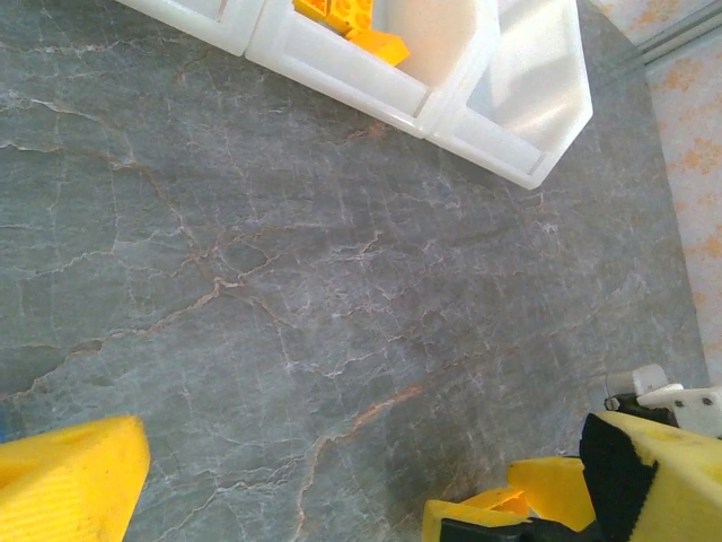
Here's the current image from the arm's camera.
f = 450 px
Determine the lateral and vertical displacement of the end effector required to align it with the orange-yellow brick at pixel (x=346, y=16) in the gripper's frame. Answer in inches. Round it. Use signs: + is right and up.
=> (+0, +4)
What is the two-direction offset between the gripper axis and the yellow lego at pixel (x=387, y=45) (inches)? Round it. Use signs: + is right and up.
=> (+1, +3)
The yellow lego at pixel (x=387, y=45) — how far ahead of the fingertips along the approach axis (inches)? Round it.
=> 9
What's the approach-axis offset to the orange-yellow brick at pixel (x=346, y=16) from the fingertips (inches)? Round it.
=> 10
